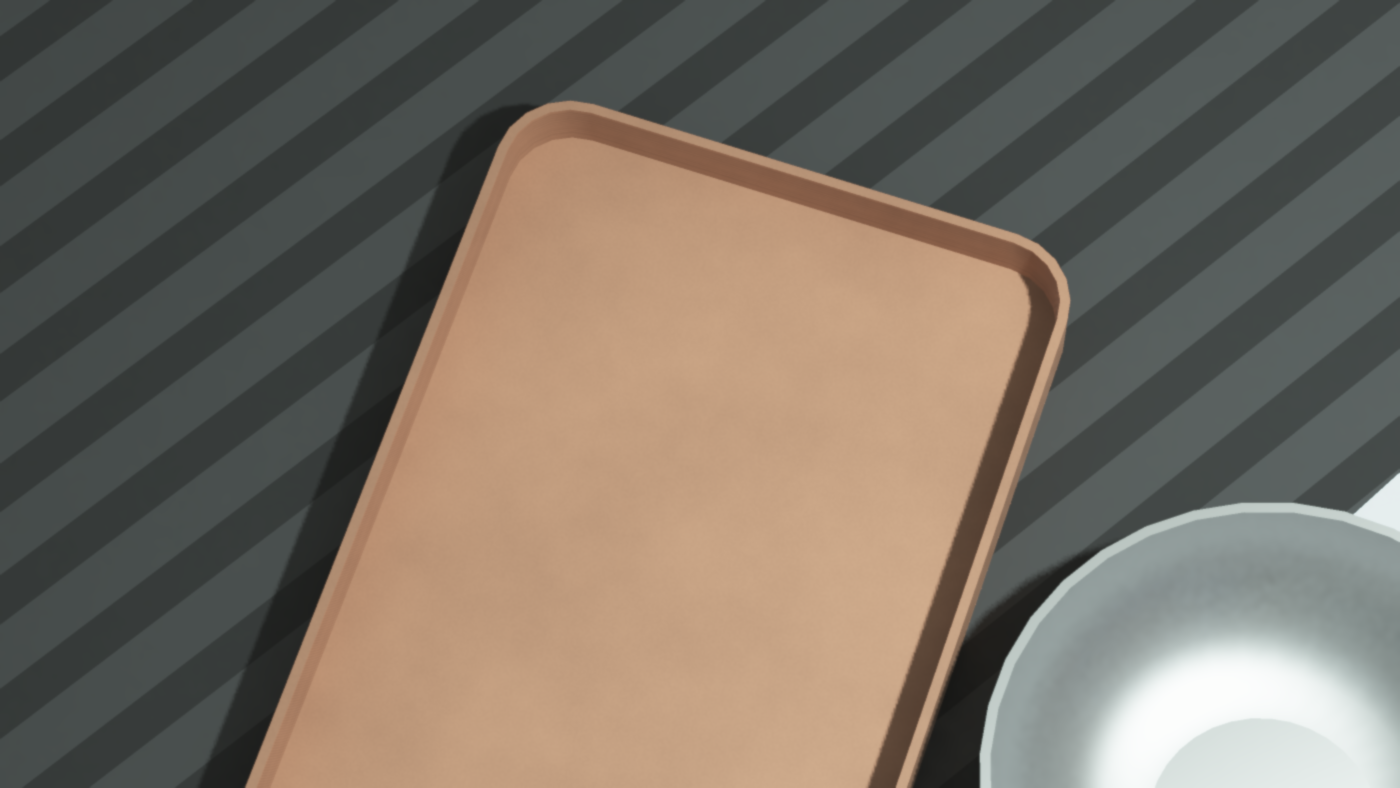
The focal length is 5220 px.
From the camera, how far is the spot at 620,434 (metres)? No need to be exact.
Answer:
1.6 metres
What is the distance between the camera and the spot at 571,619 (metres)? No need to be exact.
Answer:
1.6 metres
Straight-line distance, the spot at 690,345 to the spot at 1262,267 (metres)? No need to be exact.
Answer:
0.2 metres
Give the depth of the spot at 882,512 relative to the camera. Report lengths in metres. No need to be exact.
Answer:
1.6 metres
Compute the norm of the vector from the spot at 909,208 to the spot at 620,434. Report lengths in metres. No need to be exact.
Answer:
0.1 metres
